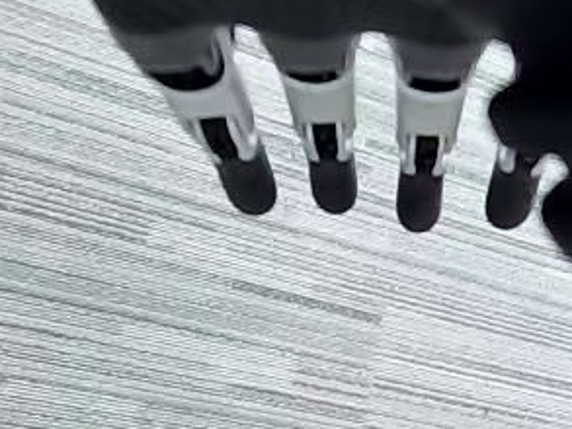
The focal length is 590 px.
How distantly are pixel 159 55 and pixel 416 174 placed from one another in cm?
10.5

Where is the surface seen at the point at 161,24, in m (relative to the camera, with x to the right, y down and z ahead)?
(-0.014, -0.022, 0.083)

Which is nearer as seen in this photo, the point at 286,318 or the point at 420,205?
the point at 420,205

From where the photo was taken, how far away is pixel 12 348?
0.595 metres

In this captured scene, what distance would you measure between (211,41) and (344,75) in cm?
4.3

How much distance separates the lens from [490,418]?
1.897ft

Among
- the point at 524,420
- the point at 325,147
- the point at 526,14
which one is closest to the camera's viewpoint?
the point at 526,14

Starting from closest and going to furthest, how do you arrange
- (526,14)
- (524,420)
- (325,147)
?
(526,14) < (325,147) < (524,420)

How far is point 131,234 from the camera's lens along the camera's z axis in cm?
64.5

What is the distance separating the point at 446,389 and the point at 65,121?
472mm

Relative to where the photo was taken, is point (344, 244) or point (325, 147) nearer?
point (325, 147)

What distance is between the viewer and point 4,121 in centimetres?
67.6

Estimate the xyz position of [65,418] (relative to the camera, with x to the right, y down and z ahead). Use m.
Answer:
(-0.200, 0.190, 0.573)

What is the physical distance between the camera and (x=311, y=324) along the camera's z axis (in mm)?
620

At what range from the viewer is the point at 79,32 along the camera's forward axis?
2.362ft

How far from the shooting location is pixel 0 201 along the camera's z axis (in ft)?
2.119

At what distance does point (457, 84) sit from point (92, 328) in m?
0.531

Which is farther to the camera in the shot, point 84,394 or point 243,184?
point 84,394

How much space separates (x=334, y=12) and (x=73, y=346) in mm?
588

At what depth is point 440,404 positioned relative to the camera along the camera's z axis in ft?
1.904

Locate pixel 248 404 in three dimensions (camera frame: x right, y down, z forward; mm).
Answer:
(-39, 189, 586)

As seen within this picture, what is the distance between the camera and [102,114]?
68.9 centimetres

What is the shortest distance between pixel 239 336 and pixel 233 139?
48.7 cm
